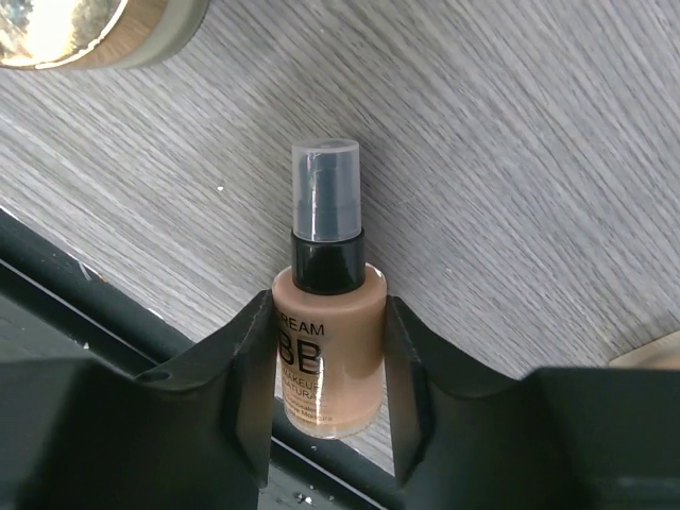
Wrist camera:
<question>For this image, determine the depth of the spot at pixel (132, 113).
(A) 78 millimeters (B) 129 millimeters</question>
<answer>(B) 129 millimeters</answer>
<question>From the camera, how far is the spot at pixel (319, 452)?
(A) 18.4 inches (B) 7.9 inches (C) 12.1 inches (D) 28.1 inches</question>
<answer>(B) 7.9 inches</answer>
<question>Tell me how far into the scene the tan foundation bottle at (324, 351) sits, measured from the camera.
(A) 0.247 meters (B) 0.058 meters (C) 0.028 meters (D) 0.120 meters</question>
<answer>(D) 0.120 meters</answer>
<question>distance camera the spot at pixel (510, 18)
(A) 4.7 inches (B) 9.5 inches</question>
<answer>(A) 4.7 inches</answer>
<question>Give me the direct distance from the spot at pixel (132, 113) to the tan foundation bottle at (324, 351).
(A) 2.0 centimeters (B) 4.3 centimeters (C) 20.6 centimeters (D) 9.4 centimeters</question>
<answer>(D) 9.4 centimeters</answer>
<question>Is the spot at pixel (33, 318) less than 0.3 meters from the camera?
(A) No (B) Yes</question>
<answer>(B) Yes</answer>
